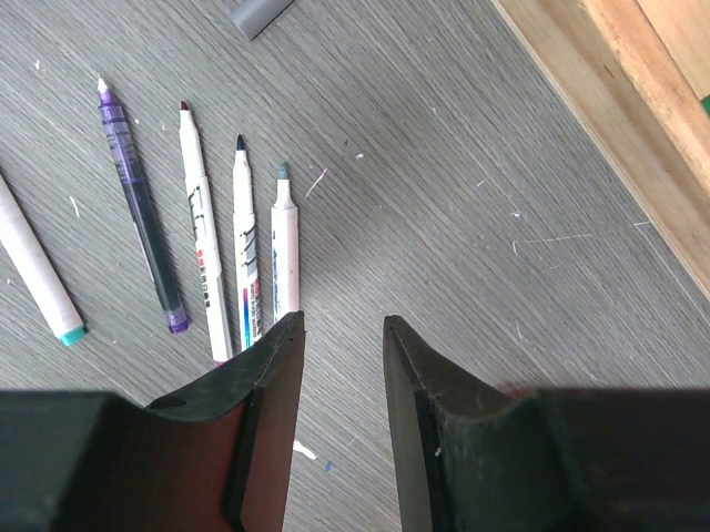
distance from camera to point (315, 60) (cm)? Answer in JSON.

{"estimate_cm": 19.7}

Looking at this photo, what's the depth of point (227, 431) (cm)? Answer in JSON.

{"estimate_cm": 5.8}

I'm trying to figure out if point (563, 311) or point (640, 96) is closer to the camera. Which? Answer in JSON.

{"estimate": "point (640, 96)"}

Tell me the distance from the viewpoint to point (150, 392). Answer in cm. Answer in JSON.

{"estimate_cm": 23.5}

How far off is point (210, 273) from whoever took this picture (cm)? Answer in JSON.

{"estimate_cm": 21.0}

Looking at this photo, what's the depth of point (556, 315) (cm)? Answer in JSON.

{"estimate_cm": 24.6}

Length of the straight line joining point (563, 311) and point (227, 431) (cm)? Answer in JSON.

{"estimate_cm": 23.2}

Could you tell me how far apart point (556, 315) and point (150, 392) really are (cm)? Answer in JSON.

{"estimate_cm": 22.9}

